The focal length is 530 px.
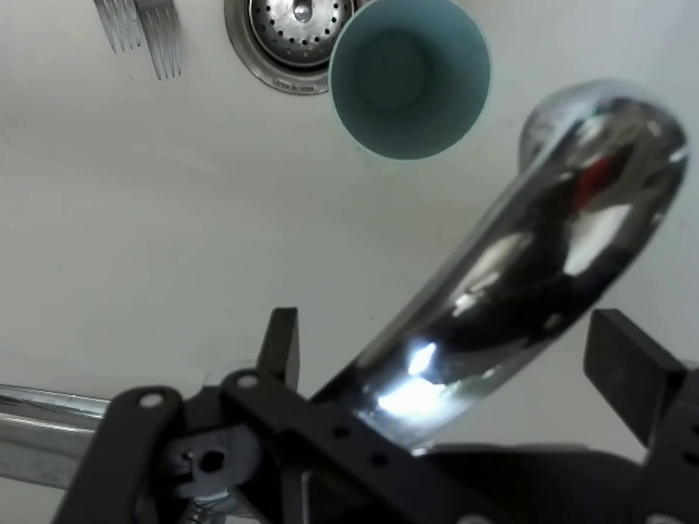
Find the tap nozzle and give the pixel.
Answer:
(534, 244)

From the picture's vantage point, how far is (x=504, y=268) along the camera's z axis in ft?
0.446

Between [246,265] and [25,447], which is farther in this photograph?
[246,265]

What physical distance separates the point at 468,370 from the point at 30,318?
271 millimetres

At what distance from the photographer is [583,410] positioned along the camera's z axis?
0.466 meters

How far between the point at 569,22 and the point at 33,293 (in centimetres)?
42.6

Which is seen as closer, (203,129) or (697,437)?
(697,437)

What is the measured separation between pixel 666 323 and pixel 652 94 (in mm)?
211

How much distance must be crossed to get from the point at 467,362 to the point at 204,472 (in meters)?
0.070

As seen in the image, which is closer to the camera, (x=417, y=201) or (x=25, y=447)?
(x=25, y=447)

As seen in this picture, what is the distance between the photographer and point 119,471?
0.087 meters

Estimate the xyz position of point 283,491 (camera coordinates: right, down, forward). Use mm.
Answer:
(-12, 42, 97)

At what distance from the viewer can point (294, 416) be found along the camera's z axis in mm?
96

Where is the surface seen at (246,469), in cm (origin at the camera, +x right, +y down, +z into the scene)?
(-2.2, 4.5, 11.6)

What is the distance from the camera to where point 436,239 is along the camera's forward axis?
1.571 feet

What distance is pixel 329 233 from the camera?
472 mm

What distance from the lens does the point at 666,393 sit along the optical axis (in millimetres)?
125

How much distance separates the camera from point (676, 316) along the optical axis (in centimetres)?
50.0
